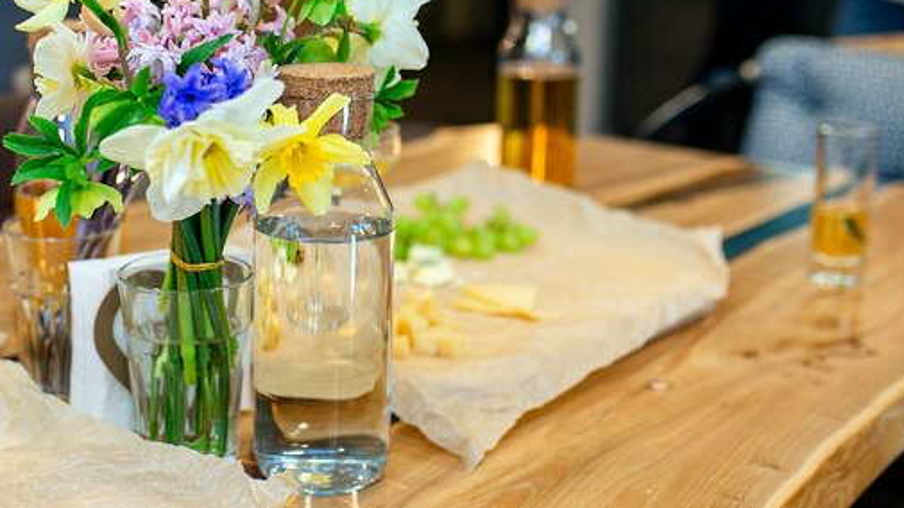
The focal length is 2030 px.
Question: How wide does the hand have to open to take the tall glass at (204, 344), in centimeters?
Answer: 6.4 cm.

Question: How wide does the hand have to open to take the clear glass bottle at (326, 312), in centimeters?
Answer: 7.4 cm.

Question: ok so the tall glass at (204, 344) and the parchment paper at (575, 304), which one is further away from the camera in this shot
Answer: The parchment paper.

